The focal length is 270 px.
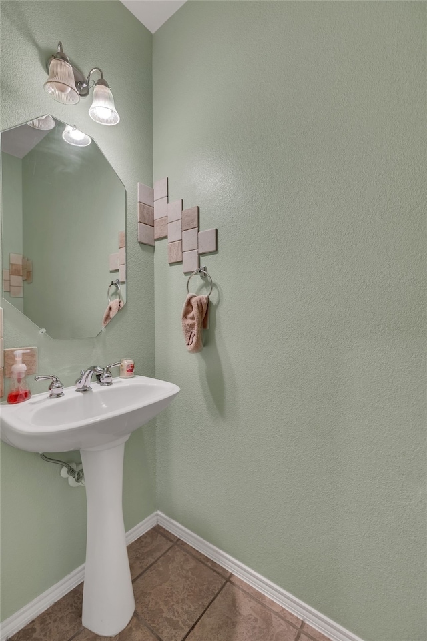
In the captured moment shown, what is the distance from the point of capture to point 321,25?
3.17 ft

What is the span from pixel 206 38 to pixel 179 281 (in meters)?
1.14

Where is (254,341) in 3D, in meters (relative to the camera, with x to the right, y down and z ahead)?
(0.17, 0.09, 1.15)

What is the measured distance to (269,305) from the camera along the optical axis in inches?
43.4

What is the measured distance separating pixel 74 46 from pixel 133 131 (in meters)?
0.36

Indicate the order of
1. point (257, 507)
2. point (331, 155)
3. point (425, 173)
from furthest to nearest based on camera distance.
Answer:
point (257, 507), point (331, 155), point (425, 173)

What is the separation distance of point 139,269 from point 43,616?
1488 millimetres

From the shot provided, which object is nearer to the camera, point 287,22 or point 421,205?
point 421,205

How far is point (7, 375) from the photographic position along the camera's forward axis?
0.99 meters

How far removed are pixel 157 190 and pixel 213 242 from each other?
51 centimetres

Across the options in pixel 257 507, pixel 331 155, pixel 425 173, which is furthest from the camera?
pixel 257 507

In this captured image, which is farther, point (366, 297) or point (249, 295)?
point (249, 295)

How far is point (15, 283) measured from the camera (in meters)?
1.02

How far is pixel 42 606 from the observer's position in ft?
3.51

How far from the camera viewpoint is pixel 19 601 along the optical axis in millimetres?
1016

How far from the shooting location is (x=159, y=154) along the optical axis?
1.48 m

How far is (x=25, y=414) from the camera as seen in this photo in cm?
89

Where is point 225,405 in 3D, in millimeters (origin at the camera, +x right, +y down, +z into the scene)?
(53, 387, 1244)

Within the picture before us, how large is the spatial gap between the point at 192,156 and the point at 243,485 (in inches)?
60.9

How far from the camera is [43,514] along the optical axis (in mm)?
1090

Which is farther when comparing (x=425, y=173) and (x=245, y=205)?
(x=245, y=205)

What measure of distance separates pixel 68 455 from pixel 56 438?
0.50 meters

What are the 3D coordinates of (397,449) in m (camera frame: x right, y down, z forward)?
(0.58, 0.40, 0.85)
